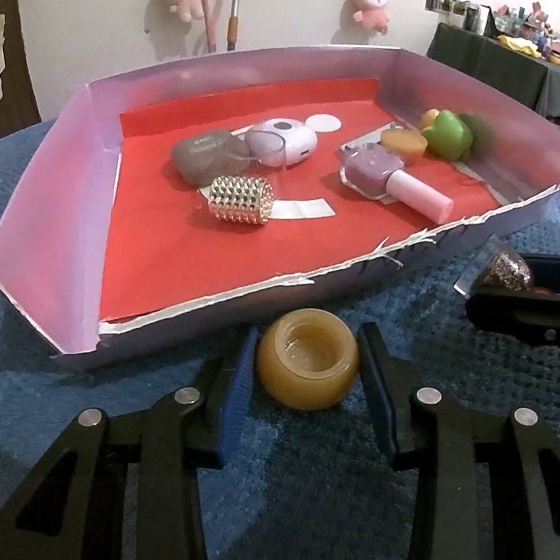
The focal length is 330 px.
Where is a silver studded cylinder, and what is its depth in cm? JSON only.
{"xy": [238, 199], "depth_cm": 17.2}
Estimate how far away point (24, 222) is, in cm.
9.7
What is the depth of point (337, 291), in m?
0.136
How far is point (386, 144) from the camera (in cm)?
23.3
